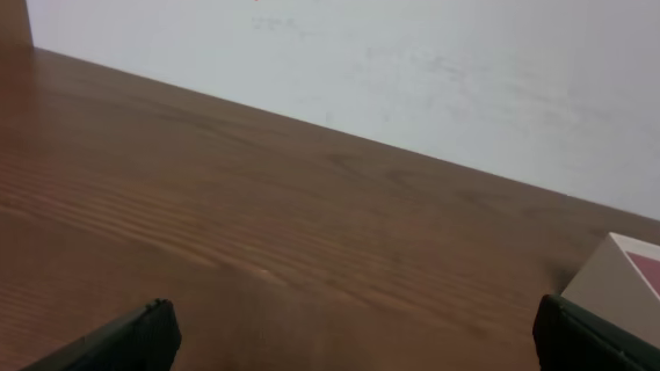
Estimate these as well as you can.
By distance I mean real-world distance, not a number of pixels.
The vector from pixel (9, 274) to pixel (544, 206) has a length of 62.5cm.
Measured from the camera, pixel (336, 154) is 54.7cm away.
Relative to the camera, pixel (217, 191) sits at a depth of 41.2cm.
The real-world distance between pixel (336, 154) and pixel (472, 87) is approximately 22.7cm.
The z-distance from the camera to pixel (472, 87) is 55.2cm.
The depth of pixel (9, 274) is 27.6cm.
